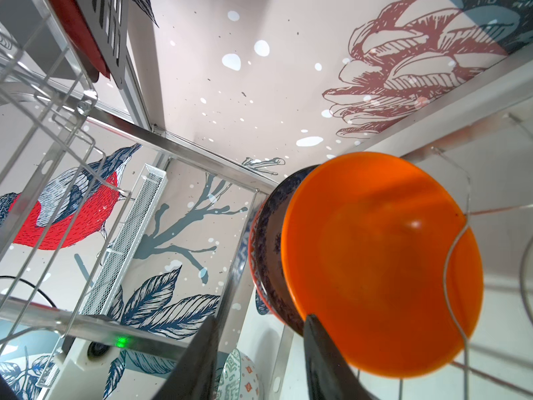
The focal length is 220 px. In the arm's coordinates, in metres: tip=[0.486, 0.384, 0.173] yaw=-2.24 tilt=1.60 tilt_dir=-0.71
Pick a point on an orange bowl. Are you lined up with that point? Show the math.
Orange bowl: pixel (373, 221)
Where the gripper would land if lowered vertically: (371, 369)
Offset right in the image ~ 0.045 m
Offset up in the image ~ 0.064 m
Image right, in the arm's axes = (cos(yaw), sin(yaw)) = (cos(-2.24), sin(-2.24)) = (-0.620, -0.784)
Image up, in the arm's axes = (-sin(yaw), cos(yaw)) = (0.784, -0.620)
Move = offset right * image right + offset up * image up = 0.045 * (-0.620, -0.784) + 0.064 * (0.784, -0.620) = (0.022, -0.075) m
New position = tip + move = (0.486, 0.384) + (0.022, -0.075) = (0.508, 0.309) m
Length of the move = sqrt(0.022**2 + (-0.075)**2) = 0.078 m
Lined up (within 0.02 m)? 0.078 >= 0.02, so no
